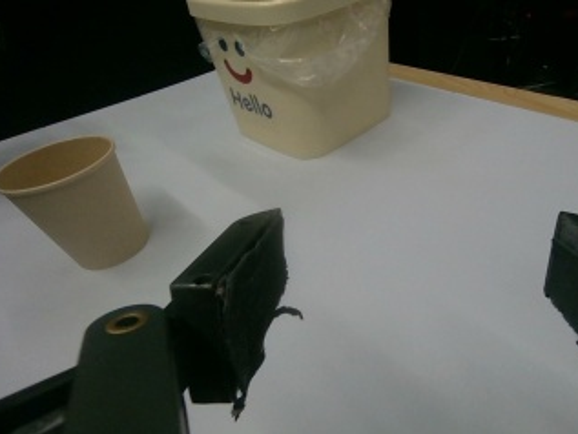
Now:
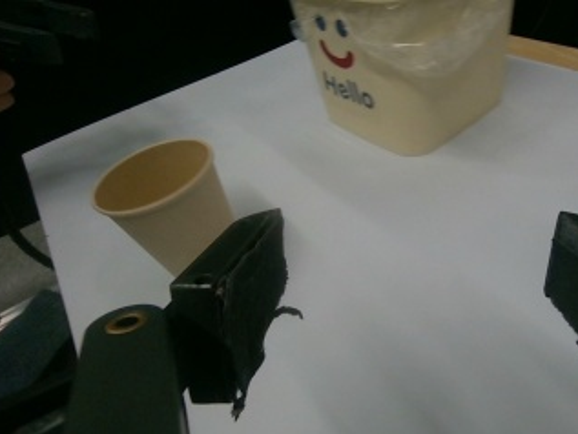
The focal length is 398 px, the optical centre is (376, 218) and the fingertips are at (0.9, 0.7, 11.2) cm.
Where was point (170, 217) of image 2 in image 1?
[69, 196]
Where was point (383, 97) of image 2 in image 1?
[279, 107]
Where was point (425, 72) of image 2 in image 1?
[308, 82]
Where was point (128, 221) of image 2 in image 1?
[25, 201]
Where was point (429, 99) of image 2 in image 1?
[317, 108]
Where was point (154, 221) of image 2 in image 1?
[52, 200]
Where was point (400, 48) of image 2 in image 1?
[285, 63]
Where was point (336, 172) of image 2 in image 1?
[241, 175]
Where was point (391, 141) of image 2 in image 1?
[290, 146]
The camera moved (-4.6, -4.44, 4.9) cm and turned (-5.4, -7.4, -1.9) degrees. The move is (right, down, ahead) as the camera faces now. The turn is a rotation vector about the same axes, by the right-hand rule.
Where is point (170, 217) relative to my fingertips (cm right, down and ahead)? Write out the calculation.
In image 1: (69, 196)
Lens distortion: small
With the camera's turn undone = (69, 196) rotated by (5.4, 7.4, 1.9) degrees = (143, 153)
Shift in y = 153 - 217 = -64 px
Pixels from centre = 153 - 218 = -65 px
Depth = (focal length * move down - pixels from centre * move ahead) / shift = (398 * (-4.44) - (-65) * 4.9) / (-64) = (-1767.12 - (-318.5)) / (-64) = -1448.62 / (-64) = 22.6 cm
Right of the camera ≈ -11.8 cm
Down from the camera ≈ -0.1 cm
From the fingertips = (right, down, depth) - fingertips = (-11.8, -0.1, 22.6) - (0.9, 0.7, 11.2) = (-12.7, -0.8, 11.4) cm
Would closing now pinch that exact spot? no
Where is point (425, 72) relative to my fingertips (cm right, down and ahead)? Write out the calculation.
In image 1: (308, 82)
Lens distortion: small
With the camera's turn undone = (308, 82) rotated by (5.4, 7.4, 1.9) degrees = (364, 39)
Shift in x = 364 - 425 = -61 px
Pixels from centre = 364 - 376 = -12 px
Depth = (focal length * move right - pixels from centre * move ahead) / shift = (398 * (-4.6) - (-12) * 4.9) / (-61) = (-1830.8 - (-58.8)) / (-61) = -1772 / (-61) = 29.0 cm
Right of the camera = (x - centre x) * depth / focal length = (425 - 376) * 29.0 / 398 = 3.6 cm
Down from the camera = (y - centre y) * depth / focal length = (72 - 218) * 29.0 / 398 = -10.6 cm
From the fingertips = (right, down, depth) - fingertips = (3.6, -10.6, 29.0) - (0.9, 0.7, 11.2) = (2.7, -11.3, 17.8) cm
Would closing now pinch that exact spot? no
